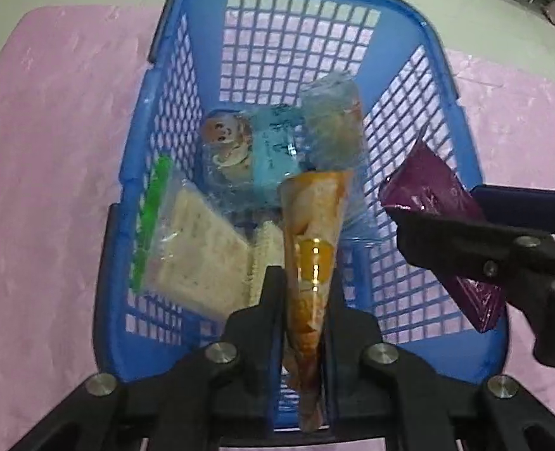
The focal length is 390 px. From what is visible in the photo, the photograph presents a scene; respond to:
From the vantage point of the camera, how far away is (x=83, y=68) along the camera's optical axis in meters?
0.313

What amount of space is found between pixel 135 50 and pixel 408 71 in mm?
252

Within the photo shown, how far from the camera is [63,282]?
0.812 feet

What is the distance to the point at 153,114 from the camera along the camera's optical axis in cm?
17.3

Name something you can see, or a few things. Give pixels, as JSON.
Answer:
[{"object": "orange packet", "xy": [310, 245]}]

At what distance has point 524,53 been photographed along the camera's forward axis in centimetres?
113.6

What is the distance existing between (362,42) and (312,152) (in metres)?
0.095

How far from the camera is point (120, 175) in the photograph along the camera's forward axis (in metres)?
0.154

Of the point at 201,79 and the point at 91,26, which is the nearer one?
the point at 201,79

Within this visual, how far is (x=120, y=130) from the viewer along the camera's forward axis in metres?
0.297

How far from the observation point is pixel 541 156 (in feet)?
1.194

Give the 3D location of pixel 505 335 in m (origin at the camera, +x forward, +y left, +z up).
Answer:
(0.154, -0.104, -0.055)

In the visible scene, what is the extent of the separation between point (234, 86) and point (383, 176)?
13.9cm

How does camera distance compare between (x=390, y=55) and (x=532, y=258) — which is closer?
(x=532, y=258)

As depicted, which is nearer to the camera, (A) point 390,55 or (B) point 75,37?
(A) point 390,55

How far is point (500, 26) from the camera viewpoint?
117.1 centimetres

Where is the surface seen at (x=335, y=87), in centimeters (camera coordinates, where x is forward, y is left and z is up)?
(24.3, -3.8, 9.0)

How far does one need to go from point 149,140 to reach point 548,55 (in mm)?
1652
